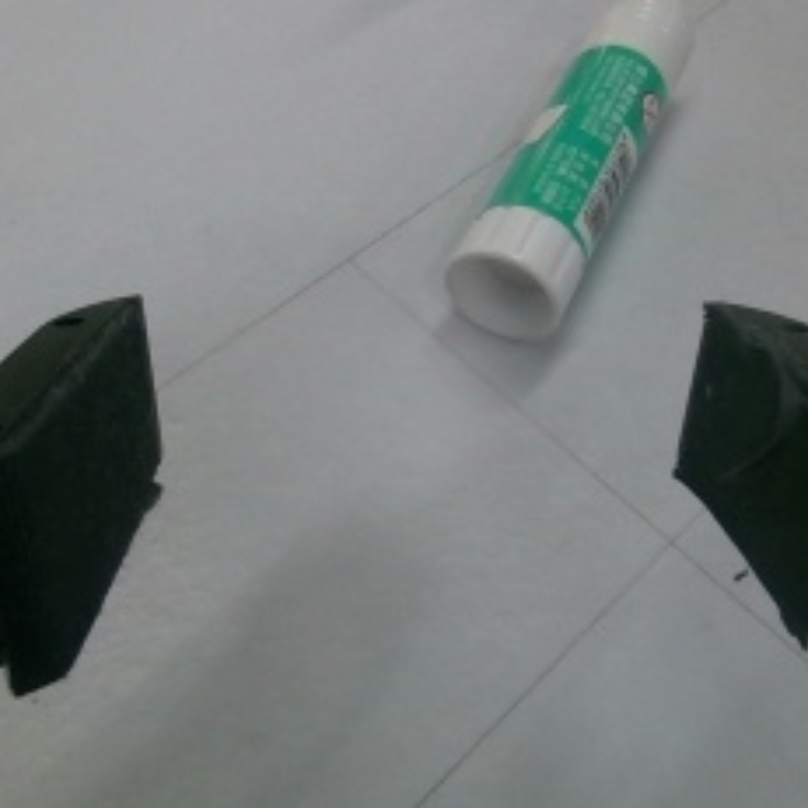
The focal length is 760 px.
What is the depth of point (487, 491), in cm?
14.8
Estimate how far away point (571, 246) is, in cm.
14.9
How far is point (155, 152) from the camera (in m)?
0.194
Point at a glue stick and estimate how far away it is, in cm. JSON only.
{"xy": [515, 264], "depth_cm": 14.5}
